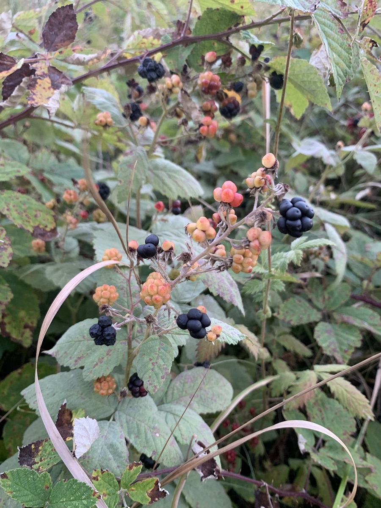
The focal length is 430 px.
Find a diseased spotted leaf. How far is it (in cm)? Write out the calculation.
Position in the image: (155, 361)
Edge pixels: (150, 393), (158, 335)
Apparent size = √((158 − 150)² + (393 − 335)²) = 59 px
Real size ≈ 2.3 cm
Depth = focal length × real size ÷ apparent size = 430 × 2.3 ÷ 59 = 16.8 cm
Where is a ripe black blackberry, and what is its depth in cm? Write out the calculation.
Position in the image: (294, 216)
Edge pixels: (294, 237), (296, 196)
Apparent size = √((296 − 294)² + (237 − 196)²) = 41 px
Real size ≈ 1.5 cm
Depth = focal length × real size ÷ apparent size = 430 × 1.5 ÷ 41 = 15.7 cm
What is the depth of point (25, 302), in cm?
28.9
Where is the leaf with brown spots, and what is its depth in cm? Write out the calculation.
Position in the image: (60, 28)
Edge pixels: (49, 51), (72, 4)
Apparent size = √((72 − 49)² + (51 − 4)²) = 52 px
Real size ≈ 2.9 cm
Depth = focal length × real size ÷ apparent size = 430 × 2.9 ÷ 52 = 24.0 cm
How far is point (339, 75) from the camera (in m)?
0.201
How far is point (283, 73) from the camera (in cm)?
25.1
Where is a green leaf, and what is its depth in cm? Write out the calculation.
Position in the image: (71, 393)
Edge pixels: (23, 389), (117, 403)
Apparent size = √((117 − 23)² + (403 − 389)²) = 95 px
Real size ≈ 4.5 cm
Depth = focal length × real size ÷ apparent size = 430 × 4.5 ÷ 95 = 20.4 cm
